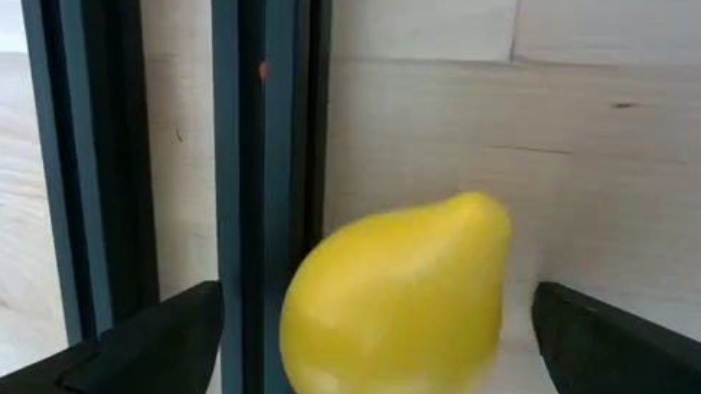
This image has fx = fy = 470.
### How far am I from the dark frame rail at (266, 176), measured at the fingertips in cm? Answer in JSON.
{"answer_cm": 3.8}

